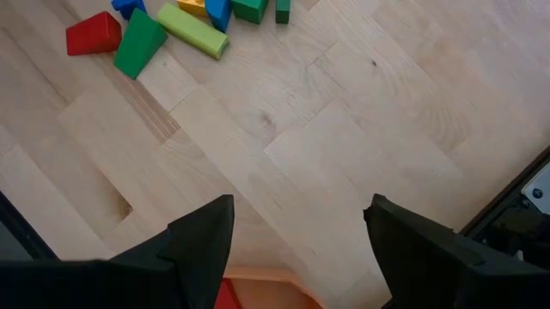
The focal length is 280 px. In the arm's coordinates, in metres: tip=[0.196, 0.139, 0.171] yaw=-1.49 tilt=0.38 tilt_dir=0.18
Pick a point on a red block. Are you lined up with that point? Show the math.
Red block: pixel (94, 35)
Where the gripper would land: (293, 177)
Offset right in the image ≈ -0.203 m
Offset up in the image ≈ 0.146 m
Image right, in the arm's axes = (cos(yaw), sin(yaw)) = (cos(-1.49), sin(-1.49)) = (0.081, -0.997)
Image up, in the arm's axes = (-sin(yaw), cos(yaw)) = (0.997, 0.081)
Move = offset right * image right + offset up * image up = -0.203 * (0.081, -0.997) + 0.146 * (0.997, 0.081) = (0.129, 0.214) m
Target = tip + move = (0.196, 0.139) + (0.129, 0.214) = (0.325, 0.353) m
Length of the move = sqrt(0.129^2 + 0.214^2) = 0.250 m
Lined up (within 0.02 m)? 0.250 >= 0.02, so no
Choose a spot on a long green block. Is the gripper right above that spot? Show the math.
Long green block: pixel (178, 21)
Where the gripper would land: (293, 177)
Offset right in the image ≈ -0.119 m
Offset up in the image ≈ 0.162 m
Image right, in the arm's axes = (cos(yaw), sin(yaw)) = (cos(-1.49), sin(-1.49)) = (0.081, -0.997)
Image up, in the arm's axes = (-sin(yaw), cos(yaw)) = (0.997, 0.081)
Move = offset right * image right + offset up * image up = -0.119 * (0.081, -0.997) + 0.162 * (0.997, 0.081) = (0.152, 0.132) m
Target = tip + move = (0.196, 0.139) + (0.152, 0.132) = (0.348, 0.271) m
Length of the move = sqrt(0.152^2 + 0.132^2) = 0.201 m
Lined up (within 0.02 m)? 0.201 >= 0.02, so no
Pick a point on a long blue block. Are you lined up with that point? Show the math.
Long blue block: pixel (220, 12)
Where the gripper would land: (293, 177)
Offset right in the image ≈ -0.073 m
Offset up in the image ≈ 0.165 m
Image right, in the arm's axes = (cos(yaw), sin(yaw)) = (cos(-1.49), sin(-1.49)) = (0.081, -0.997)
Image up, in the arm's axes = (-sin(yaw), cos(yaw)) = (0.997, 0.081)
Move = offset right * image right + offset up * image up = -0.073 * (0.081, -0.997) + 0.165 * (0.997, 0.081) = (0.159, 0.086) m
Target = tip + move = (0.196, 0.139) + (0.159, 0.086) = (0.355, 0.225) m
Length of the move = sqrt(0.159^2 + 0.086^2) = 0.181 m
Lined up (within 0.02 m)? 0.181 >= 0.02, so no
